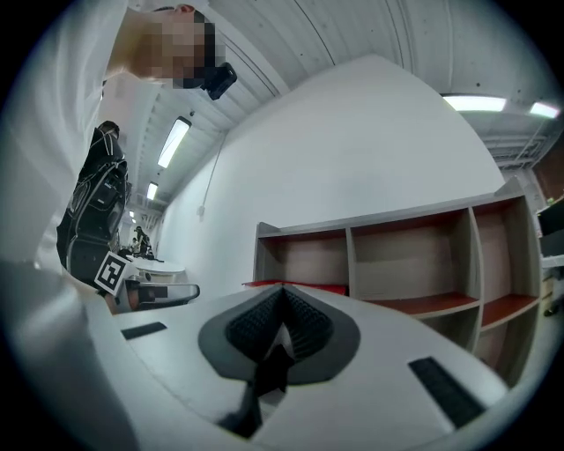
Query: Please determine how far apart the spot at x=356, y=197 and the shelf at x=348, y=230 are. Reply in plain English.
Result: Just about 22.1 centimeters.
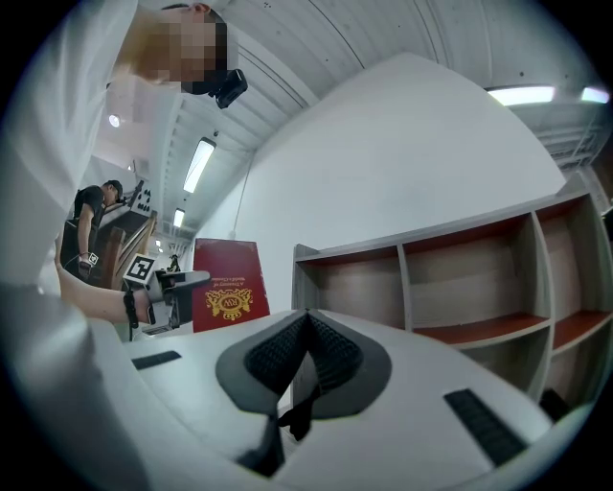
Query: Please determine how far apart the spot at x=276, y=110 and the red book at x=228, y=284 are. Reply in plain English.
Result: Just about 190.3 centimeters.
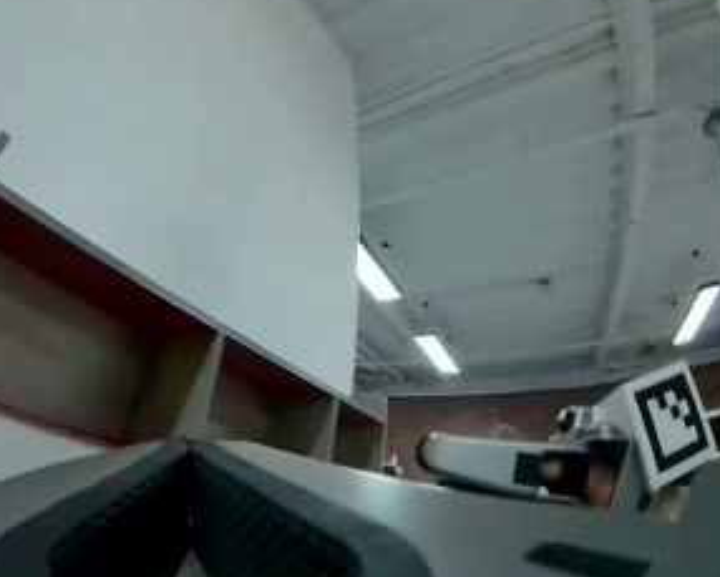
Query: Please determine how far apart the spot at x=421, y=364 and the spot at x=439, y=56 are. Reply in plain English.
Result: Just about 416.6 centimeters.
